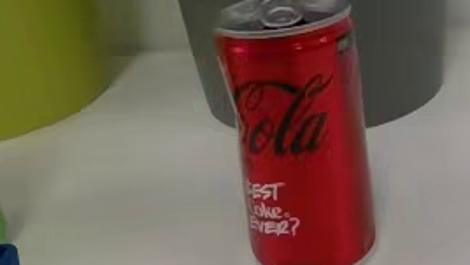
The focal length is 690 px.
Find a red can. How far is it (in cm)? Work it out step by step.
Location: (293, 81)
Edge pixels: (240, 145), (363, 127)
Span in the image = sqrt((363 - 240)**2 + (145 - 127)**2) = 124 px
Real span ~ 4.7 cm
Distance from the camera = focal length * real span / span in the image = 690 * 4.7 / 124 = 26.2 cm
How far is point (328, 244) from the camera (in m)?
0.263
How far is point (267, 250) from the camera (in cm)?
27.0
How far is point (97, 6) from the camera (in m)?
0.508
